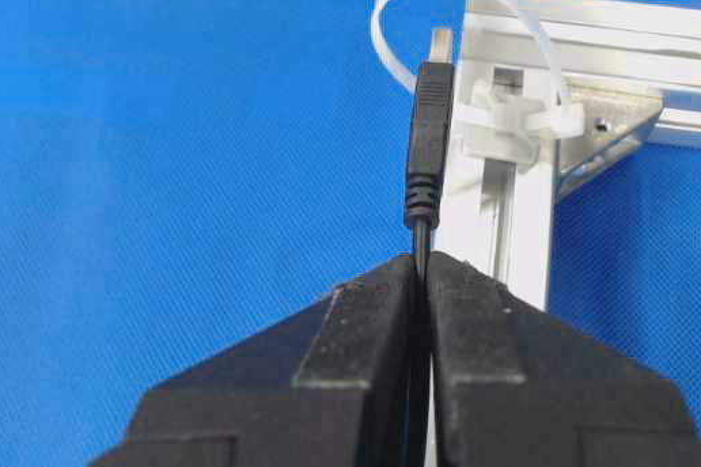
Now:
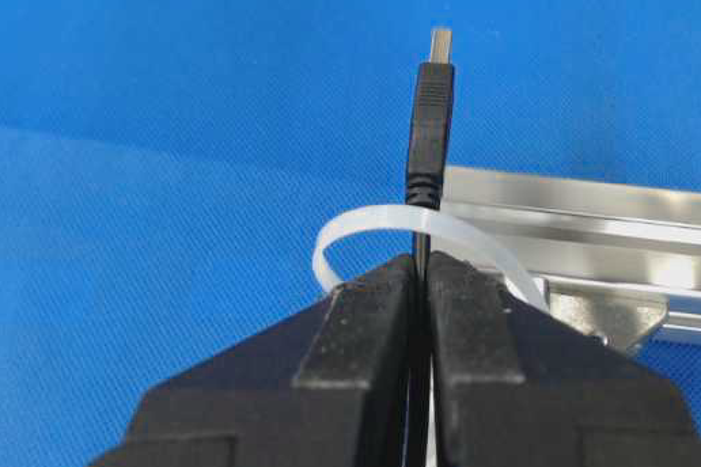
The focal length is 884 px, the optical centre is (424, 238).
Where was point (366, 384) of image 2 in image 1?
on the gripper
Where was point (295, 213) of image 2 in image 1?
[348, 34]
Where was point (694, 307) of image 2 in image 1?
[694, 103]
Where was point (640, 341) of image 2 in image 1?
[635, 131]
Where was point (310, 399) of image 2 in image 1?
on the gripper
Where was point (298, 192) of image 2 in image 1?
[350, 17]
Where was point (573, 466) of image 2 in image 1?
on the gripper
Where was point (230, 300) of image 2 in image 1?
[293, 101]
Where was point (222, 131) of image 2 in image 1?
out of view
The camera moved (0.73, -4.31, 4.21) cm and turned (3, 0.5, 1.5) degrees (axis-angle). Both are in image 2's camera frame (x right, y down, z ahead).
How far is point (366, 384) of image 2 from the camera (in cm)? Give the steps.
In image 1: it moves with the camera, so can't triangulate
Depth by eye: about 9.5 cm
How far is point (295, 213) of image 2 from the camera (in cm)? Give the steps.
In image 1: (348, 34)
Lens distortion: small
With the camera's turn undone = (348, 34) rotated by (-3, -0.5, -1.5) degrees = (336, 84)
Disparity in y = 84 - 213 = -129 px
Pixels from centre = 84 - 238 = -154 px
Depth = (focal length * move down - pixels from centre * move ahead) / disparity = (884 * (-4.31) - (-154) * 4.21) / (-129) = (-3810.04 - (-648.34)) / (-129) = -3161.7 / (-129) = 24.5 cm
